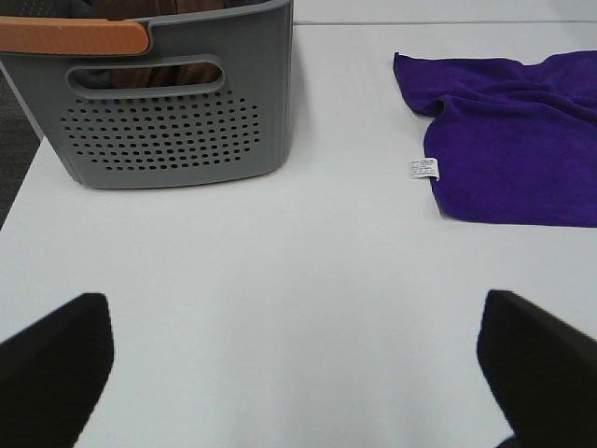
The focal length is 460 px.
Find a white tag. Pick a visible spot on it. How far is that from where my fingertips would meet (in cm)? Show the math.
Where the fingertips would meet: at (296, 324), depth ≈ 12.1 cm
White tag: at (423, 167), depth ≈ 50.1 cm
Forward = object depth − fingertip depth = 50.1 − 12.1 = 38.0 cm
Right of the fingertips ≈ 13.8 cm
Down from the fingertips ≈ -7.1 cm
Total distance = √(forward² + right² + down²) = √(38.0² + 13.8² + (-7.1)²) = 41.0 cm
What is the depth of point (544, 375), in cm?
9.5
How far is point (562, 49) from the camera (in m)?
0.652
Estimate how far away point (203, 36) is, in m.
0.338
